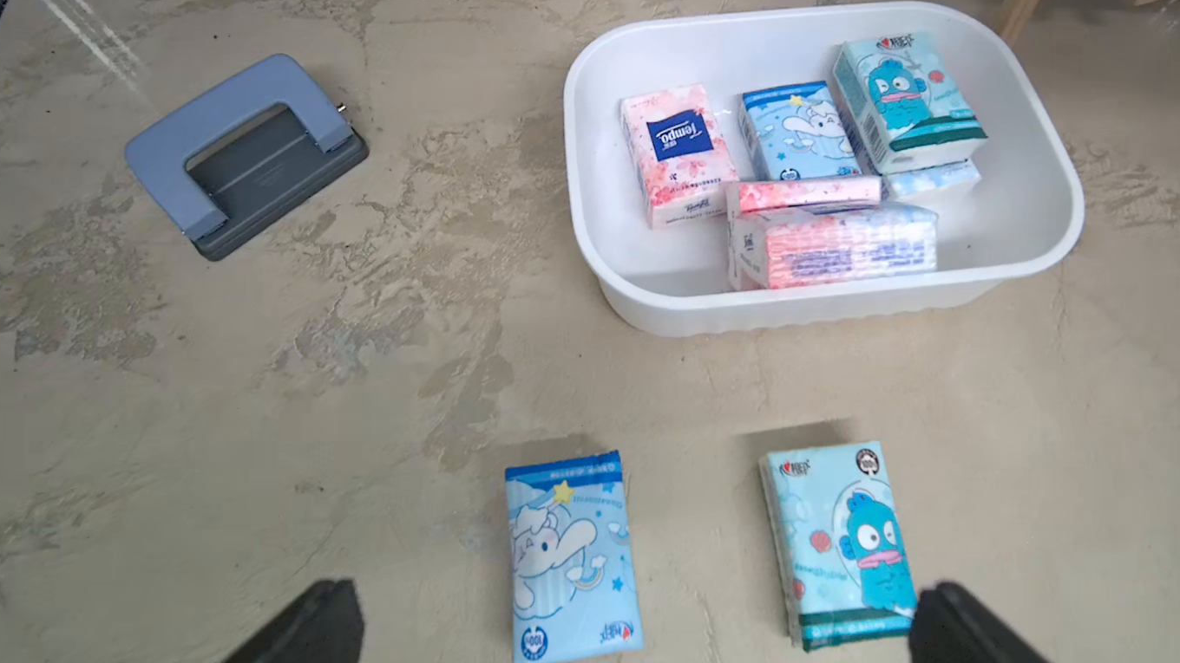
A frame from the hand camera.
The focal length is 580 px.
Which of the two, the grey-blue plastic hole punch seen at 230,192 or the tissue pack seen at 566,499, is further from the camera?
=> The grey-blue plastic hole punch, by depth.
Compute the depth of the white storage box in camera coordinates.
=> Approximately 31.1 cm.
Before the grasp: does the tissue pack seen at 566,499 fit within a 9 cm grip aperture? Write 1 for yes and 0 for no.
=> 1
